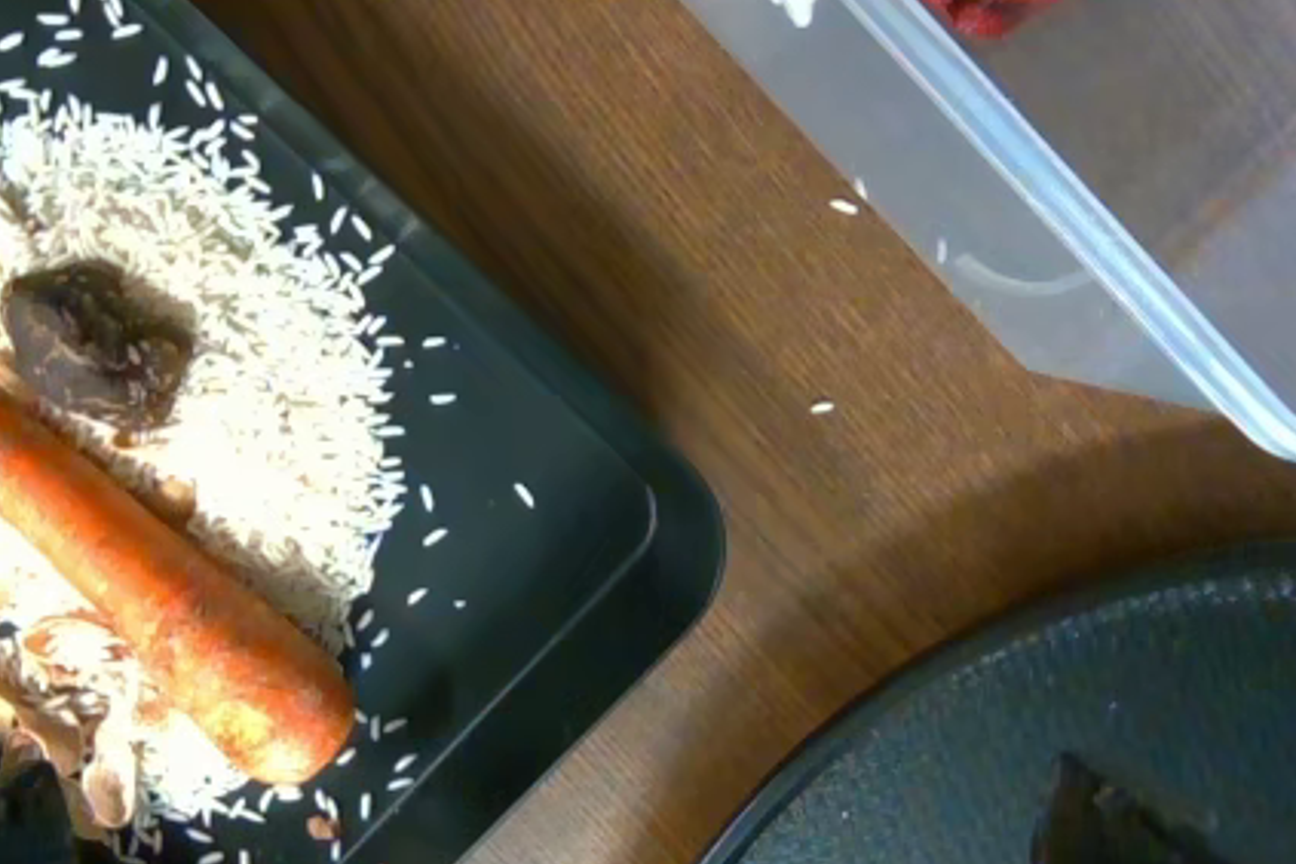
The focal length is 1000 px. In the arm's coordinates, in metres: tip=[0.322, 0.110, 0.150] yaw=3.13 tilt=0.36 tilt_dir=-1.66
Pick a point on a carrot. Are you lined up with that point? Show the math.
Carrot: at (249, 681)
Spot straight below the gripper: (542, 535)
Offset right in the image: about -0.066 m
Offset up in the image: about -0.029 m
Image right, in the arm's axes = (cos(yaw), sin(yaw)) = (cos(3.13), sin(3.13)) = (-1.000, 0.012)
Image up, in the arm's axes = (-sin(yaw), cos(yaw)) = (-0.012, -1.000)
Move = offset right * image right + offset up * image up = -0.066 * (-1.000, 0.012) + (-0.029) * (-0.012, -1.000) = (0.066, 0.028) m
New position = tip + move = (0.322, 0.110) + (0.066, 0.028) = (0.388, 0.138) m
Length of the move = sqrt(0.066^2 + 0.028^2) = 0.072 m
Lined up (within 0.02 m)? 0.072 >= 0.02, so no
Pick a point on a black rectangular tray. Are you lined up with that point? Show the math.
Black rectangular tray: at (571, 580)
Spot straight below the gripper: (542, 535)
Offset right in the image: about 0.007 m
Offset up in the image: about -0.012 m
Image right, in the arm's axes = (cos(yaw), sin(yaw)) = (cos(3.13), sin(3.13)) = (-1.000, 0.012)
Image up, in the arm's axes = (-sin(yaw), cos(yaw)) = (-0.012, -1.000)
Move = offset right * image right + offset up * image up = 0.007 * (-1.000, 0.012) + (-0.012) * (-0.012, -1.000) = (-0.007, 0.012) m
New position = tip + move = (0.322, 0.110) + (-0.007, 0.012) = (0.315, 0.122) m
Length of the move = sqrt((-0.007)^2 + 0.012^2) = 0.014 m
Lined up (within 0.02 m)? 0.014 < 0.02, so yes
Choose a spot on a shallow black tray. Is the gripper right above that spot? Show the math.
Shallow black tray: at (1291, 684)
Spot straight below the gripper: (542, 535)
Offset right in the image: about 0.199 m
Offset up in the image: about -0.040 m
Image right, in the arm's axes = (cos(yaw), sin(yaw)) = (cos(3.13), sin(3.13)) = (-1.000, 0.012)
Image up, in the arm's axes = (-sin(yaw), cos(yaw)) = (-0.012, -1.000)
Move = offset right * image right + offset up * image up = 0.199 * (-1.000, 0.012) + (-0.040) * (-0.012, -1.000) = (-0.199, 0.042) m
New position = tip + move = (0.322, 0.110) + (-0.199, 0.042) = (0.123, 0.152) m
Length of the move = sqrt((-0.199)^2 + 0.042^2) = 0.203 m
Lined up (within 0.02 m)? 0.203 >= 0.02, so no
